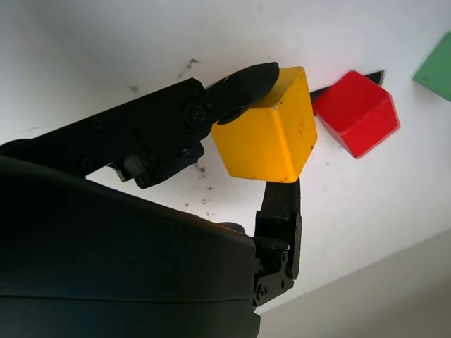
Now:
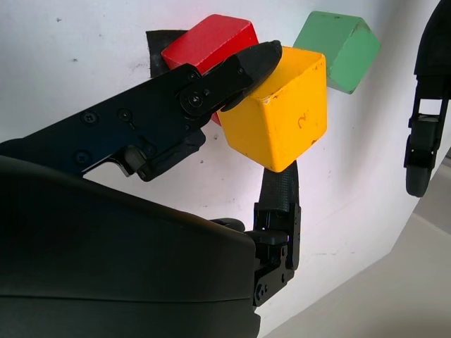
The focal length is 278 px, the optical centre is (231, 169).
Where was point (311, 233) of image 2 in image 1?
[415, 199]
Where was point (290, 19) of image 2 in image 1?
[422, 45]
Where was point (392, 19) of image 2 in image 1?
out of view
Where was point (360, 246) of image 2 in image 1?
out of view
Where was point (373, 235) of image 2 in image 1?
out of view
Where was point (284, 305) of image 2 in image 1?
[379, 251]
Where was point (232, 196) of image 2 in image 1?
[348, 181]
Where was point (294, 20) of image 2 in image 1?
[425, 44]
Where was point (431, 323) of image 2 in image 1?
out of view
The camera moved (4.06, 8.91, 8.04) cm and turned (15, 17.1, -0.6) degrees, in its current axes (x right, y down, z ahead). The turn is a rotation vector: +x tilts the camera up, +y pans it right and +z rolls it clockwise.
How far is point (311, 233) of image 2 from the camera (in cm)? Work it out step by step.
Match in image 1: (415, 199)
Lens distortion: small
Corrected for the turn = (415, 199) rotated by (-15, -17.1, 0.6) degrees = (319, 269)
Shift in y = 269 - 233 = 36 px
Pixels from centre = 269 - 169 = 100 px
Depth = (focal length × move down - pixels from centre × move ahead) / shift = (278 × 8.91 - 100 × 8.04) / 36 = (2476.98 - 804) / 36 = 1672.98 / 36 = 46.5 cm
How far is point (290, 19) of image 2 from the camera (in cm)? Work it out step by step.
Match in image 1: (422, 45)
Lens distortion: small
Corrected for the turn = (422, 45) rotated by (-15, -17.1, 0.6) degrees = (310, 137)
Shift in y = 137 - 19 = 118 px
Pixels from centre = 137 - 169 = -32 px
Depth = (focal length × move down - pixels from centre × move ahead) / shift = (278 × 8.91 - (-32) × 8.04) / 118 = (2476.98 - (-257.28)) / 118 = 2734.26 / 118 = 23.2 cm
